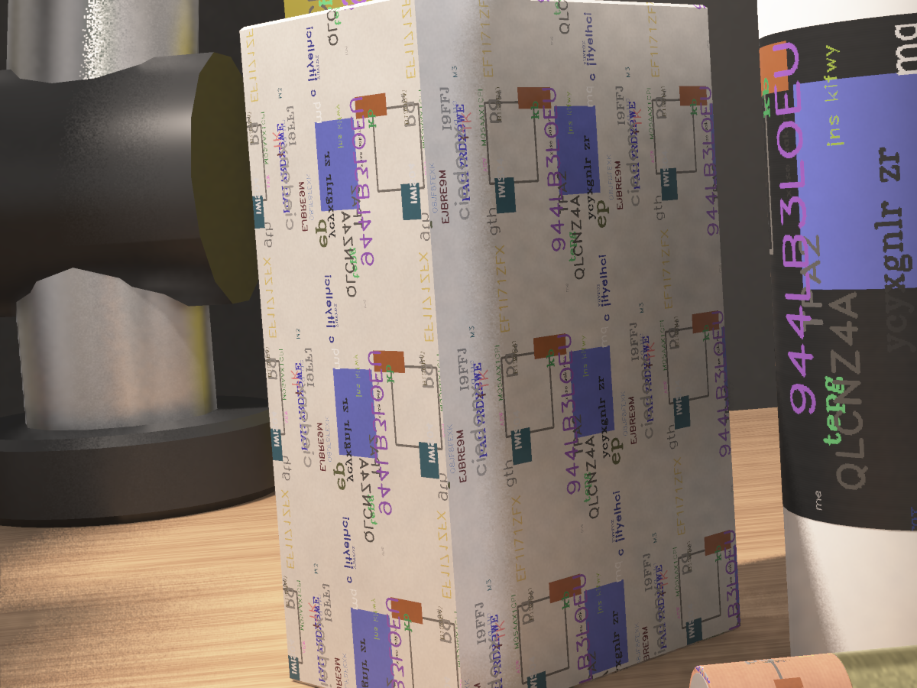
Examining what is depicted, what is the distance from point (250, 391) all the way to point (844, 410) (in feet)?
2.567

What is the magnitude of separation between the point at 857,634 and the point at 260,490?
1.179ft

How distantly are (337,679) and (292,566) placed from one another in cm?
3.0

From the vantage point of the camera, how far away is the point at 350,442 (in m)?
0.394

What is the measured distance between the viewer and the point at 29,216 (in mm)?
664

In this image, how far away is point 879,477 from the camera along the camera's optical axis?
364 mm

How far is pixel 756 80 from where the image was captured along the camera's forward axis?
1.132 m

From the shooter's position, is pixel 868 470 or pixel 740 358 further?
pixel 740 358

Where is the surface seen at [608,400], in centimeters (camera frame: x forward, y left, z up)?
(40.5, -3.6, -1.4)

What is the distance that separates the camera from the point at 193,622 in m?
0.490

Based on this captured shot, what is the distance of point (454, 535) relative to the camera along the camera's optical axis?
0.372m

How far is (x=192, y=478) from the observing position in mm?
663

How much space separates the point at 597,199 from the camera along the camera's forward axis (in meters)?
0.401

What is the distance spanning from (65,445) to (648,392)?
31.2 centimetres

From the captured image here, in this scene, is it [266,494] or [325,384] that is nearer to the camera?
[325,384]

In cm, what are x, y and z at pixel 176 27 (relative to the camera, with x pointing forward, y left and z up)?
(70.0, 11.8, 13.2)

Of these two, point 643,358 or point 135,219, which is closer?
point 643,358
